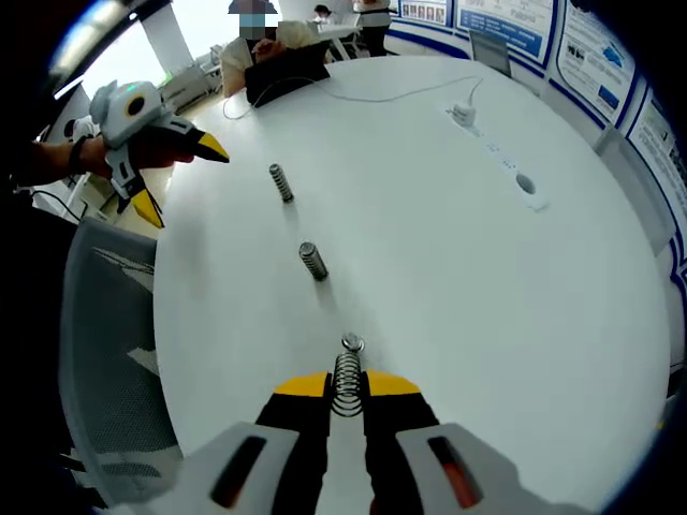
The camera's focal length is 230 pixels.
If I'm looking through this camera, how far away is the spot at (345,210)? 25.7cm
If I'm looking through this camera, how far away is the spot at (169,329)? 21.8cm
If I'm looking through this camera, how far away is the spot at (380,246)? 23.5cm
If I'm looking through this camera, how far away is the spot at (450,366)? 17.9cm
